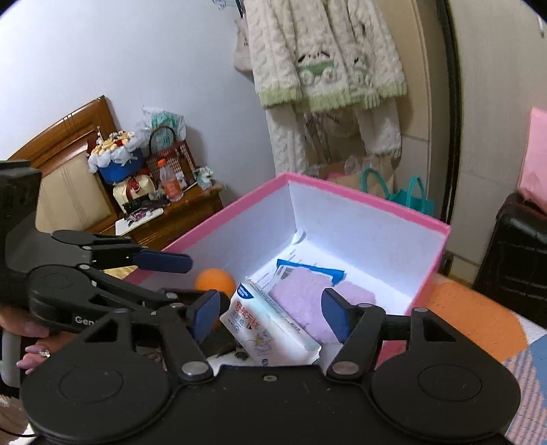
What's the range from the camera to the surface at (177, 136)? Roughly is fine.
1027 mm
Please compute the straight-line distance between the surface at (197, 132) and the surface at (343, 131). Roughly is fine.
719 mm
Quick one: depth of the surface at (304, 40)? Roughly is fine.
572 mm
